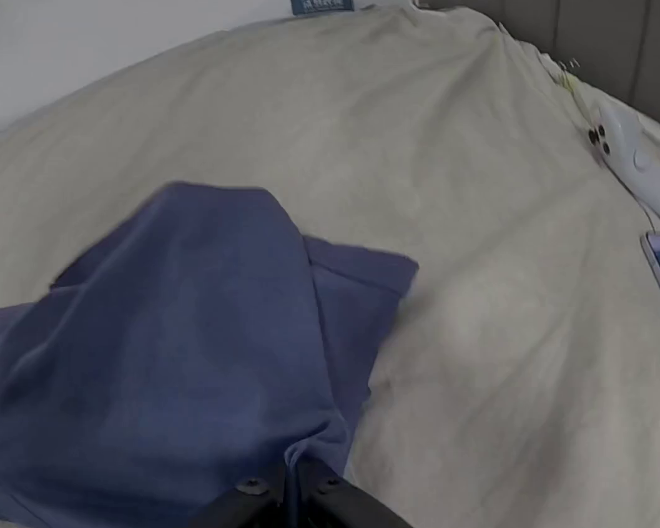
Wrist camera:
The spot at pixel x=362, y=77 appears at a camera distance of 38 cm.
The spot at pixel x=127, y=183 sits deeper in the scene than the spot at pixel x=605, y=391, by 17 cm.
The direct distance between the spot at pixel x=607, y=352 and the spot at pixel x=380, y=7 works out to 104 cm.
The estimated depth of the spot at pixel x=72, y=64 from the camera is 84 cm.
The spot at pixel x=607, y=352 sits 15 cm from the camera.
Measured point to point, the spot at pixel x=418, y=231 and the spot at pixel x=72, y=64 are 126 cm apart.
